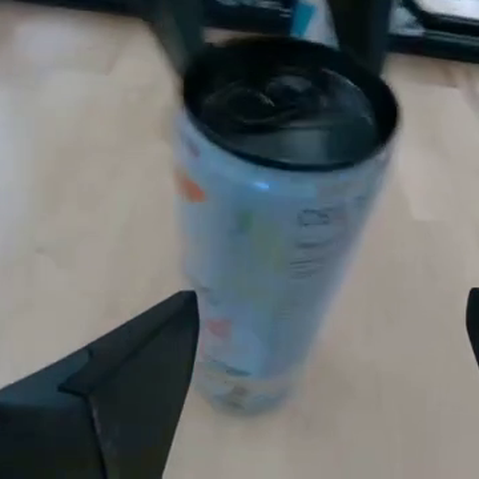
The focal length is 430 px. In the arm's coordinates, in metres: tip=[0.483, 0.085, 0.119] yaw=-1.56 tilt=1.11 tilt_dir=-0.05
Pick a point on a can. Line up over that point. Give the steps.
Can: pixel (277, 226)
Spot straight below the gripper: (279, 454)
Error right in the image ≈ -0.015 m
Error up in the image ≈ 0.019 m
Image right, in the arm's axes = (cos(yaw), sin(yaw)) = (cos(-1.56), sin(-1.56)) = (0.011, -1.000)
Image up, in the arm's axes = (-sin(yaw), cos(yaw)) = (1.000, 0.011)
Move = error right * image right + error up * image up = -0.015 * (0.011, -1.000) + 0.019 * (1.000, 0.011) = (0.019, 0.015) m
Goal = tip + move = (0.483, 0.085) + (0.019, 0.015) = (0.502, 0.100) m
Length of the move = sqrt(0.019^2 + 0.015^2) = 0.024 m
Lined up before the move (within 0.02 m)? 0.024 >= 0.02, so no
